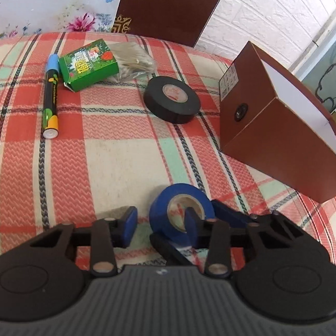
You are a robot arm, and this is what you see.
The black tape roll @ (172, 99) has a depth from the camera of 228mm.
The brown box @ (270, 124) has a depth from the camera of 184mm.
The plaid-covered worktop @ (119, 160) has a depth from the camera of 173mm.
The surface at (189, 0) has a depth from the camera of 285mm.
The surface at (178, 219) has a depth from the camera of 155mm.
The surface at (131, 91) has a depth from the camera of 230mm.
